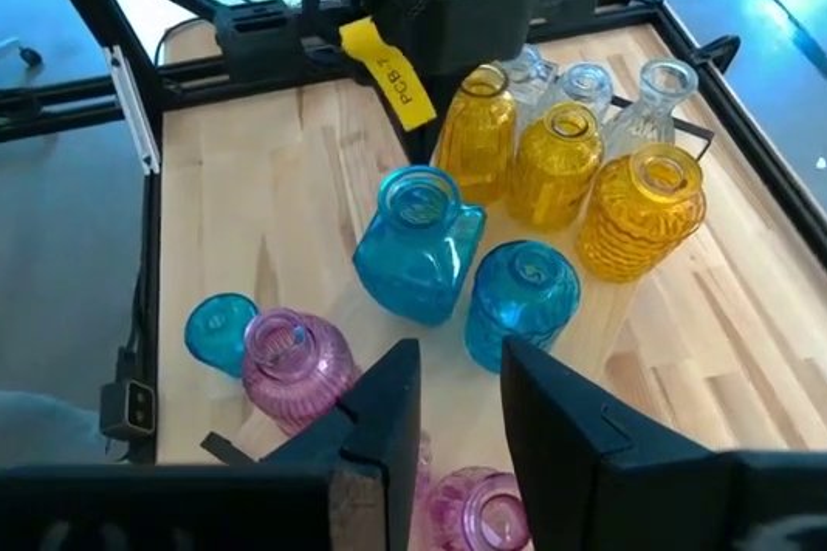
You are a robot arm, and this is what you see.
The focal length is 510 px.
Query: How far is the vase near [418, 246] from where the fingertips are (inches)? A rough figure will do. Return JSON.
Result: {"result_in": 7}
